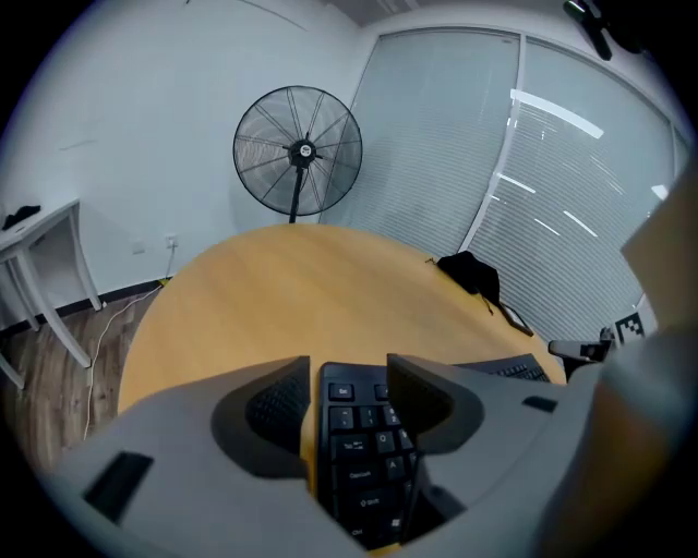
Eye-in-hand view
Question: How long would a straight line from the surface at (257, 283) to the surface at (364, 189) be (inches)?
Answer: 40.7

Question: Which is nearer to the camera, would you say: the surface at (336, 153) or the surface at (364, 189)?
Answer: surface at (336, 153)

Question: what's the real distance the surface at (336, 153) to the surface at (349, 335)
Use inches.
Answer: 42.3

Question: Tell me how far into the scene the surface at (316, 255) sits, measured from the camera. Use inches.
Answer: 13.4

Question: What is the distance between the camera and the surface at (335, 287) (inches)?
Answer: 10.2

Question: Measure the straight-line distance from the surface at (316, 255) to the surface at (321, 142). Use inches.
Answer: 34.6

